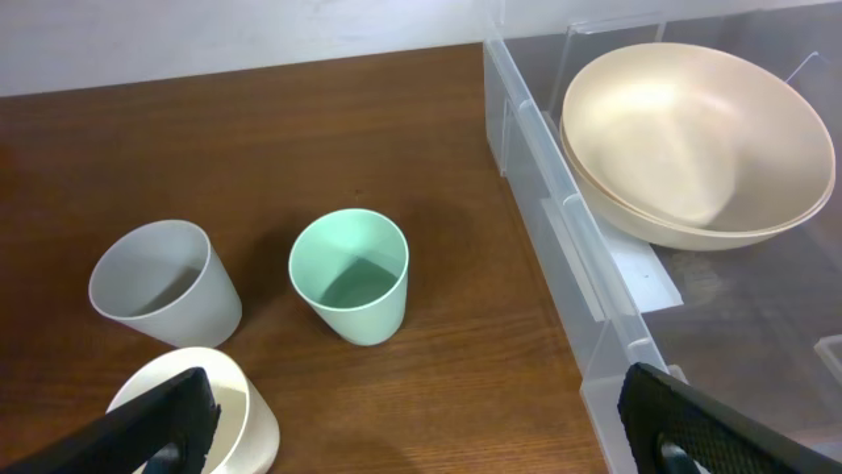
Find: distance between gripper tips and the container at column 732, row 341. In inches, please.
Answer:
roughly 12 in
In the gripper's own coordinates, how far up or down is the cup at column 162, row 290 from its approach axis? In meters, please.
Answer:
0.11 m down
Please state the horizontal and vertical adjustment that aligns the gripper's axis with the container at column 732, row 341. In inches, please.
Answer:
9 in to the right and 5 in down
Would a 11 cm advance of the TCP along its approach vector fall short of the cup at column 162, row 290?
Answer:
yes
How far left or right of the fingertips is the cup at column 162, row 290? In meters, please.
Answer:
0.20 m to the left
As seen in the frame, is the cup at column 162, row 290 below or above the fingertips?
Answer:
above
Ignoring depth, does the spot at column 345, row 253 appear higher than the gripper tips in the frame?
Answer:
yes
